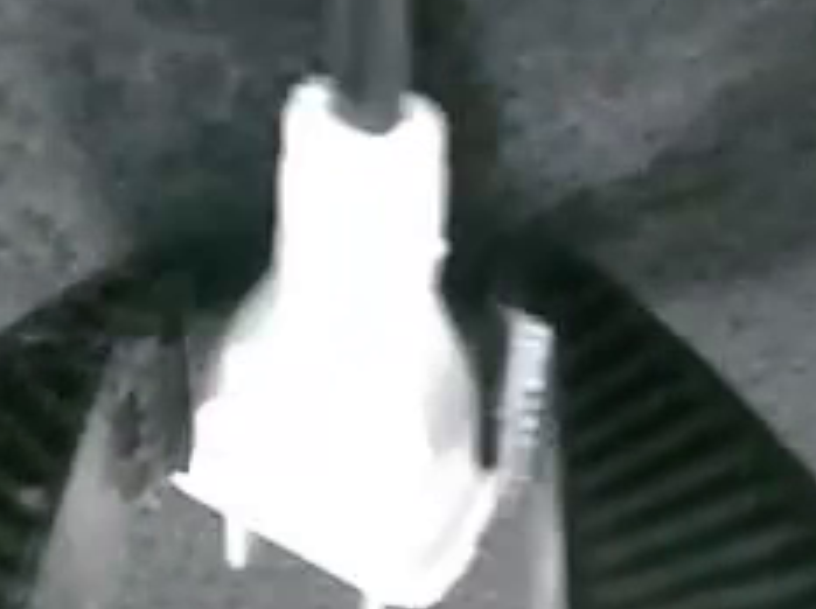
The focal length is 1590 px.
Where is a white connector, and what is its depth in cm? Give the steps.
Pixel: (334, 446)
Edge pixels: (236, 322), (478, 393)
Size in pixels = sqrt((478 - 236)**2 + (393 - 322)**2) = 252 px
Actual size ~ 1.8 cm
Distance from the camera = focal length * actual size / size in pixels = 1590 * 1.8 / 252 = 11.4 cm
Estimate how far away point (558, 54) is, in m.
0.097
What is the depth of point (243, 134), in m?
0.104
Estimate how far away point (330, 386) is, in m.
0.110
